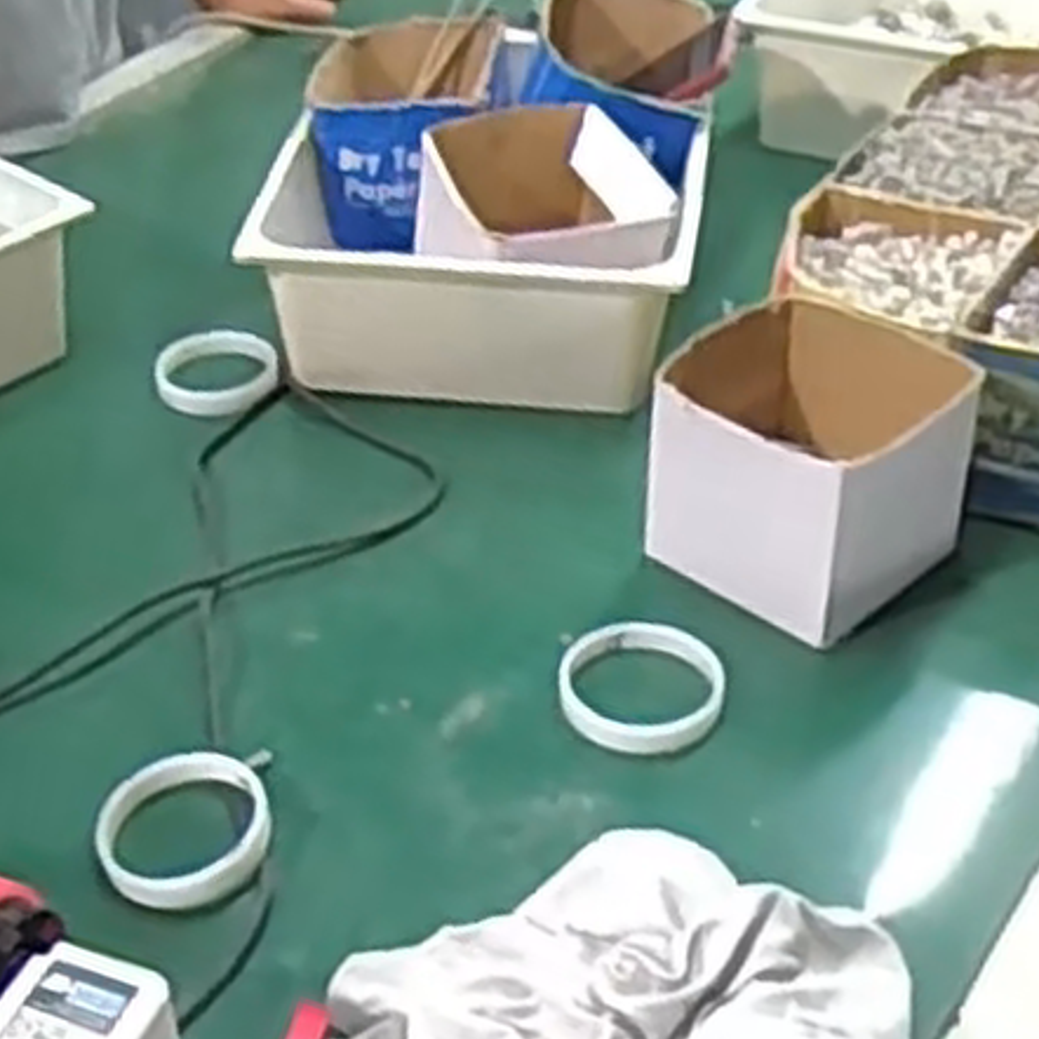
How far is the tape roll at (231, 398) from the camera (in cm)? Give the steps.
Edge pixels: (151, 373), (282, 373)
Actual size ≈ 9.0 cm
Size in pixels = 282 − 151 = 131 px
Focal length ≈ 1720 px
Distance = focal length × actual size ÷ size in pixels = 1720 × 9.0 ÷ 131 = 118.2 cm
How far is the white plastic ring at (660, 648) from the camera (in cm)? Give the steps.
Edge pixels: (555, 690), (726, 690)
Actual size ≈ 8.9 cm
Size in pixels = 726 − 555 = 171 px
Distance = focal length × actual size ÷ size in pixels = 1720 × 8.9 ÷ 171 = 89.5 cm
